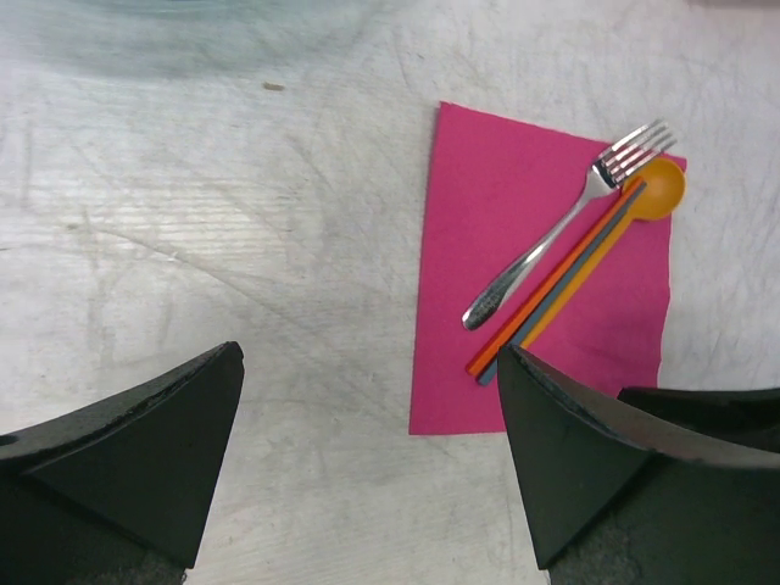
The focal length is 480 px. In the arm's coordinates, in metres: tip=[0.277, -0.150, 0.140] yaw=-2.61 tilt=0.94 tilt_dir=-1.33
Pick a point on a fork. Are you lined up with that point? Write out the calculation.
Fork: at (651, 139)
Going straight down, the gripper lands at: (300, 327)
Error right in the picture: about 0.254 m
Error up in the picture: about 0.132 m
Picture right, in the arm's axes = (cos(yaw), sin(yaw)) = (cos(-2.61), sin(-2.61)) = (-0.862, -0.507)
Picture up, in the arm's axes = (-sin(yaw), cos(yaw)) = (0.507, -0.862)
Move = error right * picture right + error up * picture up = 0.254 * (-0.862, -0.507) + 0.132 * (0.507, -0.862) = (-0.152, -0.243) m
New position = tip + move = (0.277, -0.150) + (-0.152, -0.243) = (0.125, -0.393) m
Length of the move = sqrt((-0.152)^2 + (-0.243)^2) = 0.287 m
Lined up (within 0.02 m)? 0.287 >= 0.02, so no
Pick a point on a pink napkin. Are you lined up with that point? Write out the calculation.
Pink napkin: at (507, 177)
Going straight down, the gripper lands at: (300, 327)
Error right in the picture: about 0.131 m
Error up in the picture: about 0.094 m
Picture right, in the arm's axes = (cos(yaw), sin(yaw)) = (cos(-2.61), sin(-2.61)) = (-0.862, -0.507)
Picture up, in the arm's axes = (-sin(yaw), cos(yaw)) = (0.507, -0.862)
Move = error right * picture right + error up * picture up = 0.131 * (-0.862, -0.507) + 0.094 * (0.507, -0.862) = (-0.065, -0.147) m
New position = tip + move = (0.277, -0.150) + (-0.065, -0.147) = (0.212, -0.297) m
Length of the move = sqrt((-0.065)^2 + (-0.147)^2) = 0.161 m
Lined up (within 0.02 m)? 0.161 >= 0.02, so no
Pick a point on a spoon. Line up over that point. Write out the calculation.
Spoon: at (662, 194)
Going straight down, the gripper lands at: (300, 327)
Error right in the picture: about 0.252 m
Error up in the picture: about 0.090 m
Picture right, in the arm's axes = (cos(yaw), sin(yaw)) = (cos(-2.61), sin(-2.61)) = (-0.862, -0.507)
Picture up, in the arm's axes = (-sin(yaw), cos(yaw)) = (0.507, -0.862)
Move = error right * picture right + error up * picture up = 0.252 * (-0.862, -0.507) + 0.090 * (0.507, -0.862) = (-0.172, -0.205) m
New position = tip + move = (0.277, -0.150) + (-0.172, -0.205) = (0.105, -0.355) m
Length of the move = sqrt((-0.172)^2 + (-0.205)^2) = 0.268 m
Lined up already (within 0.02 m)? 0.268 >= 0.02, so no
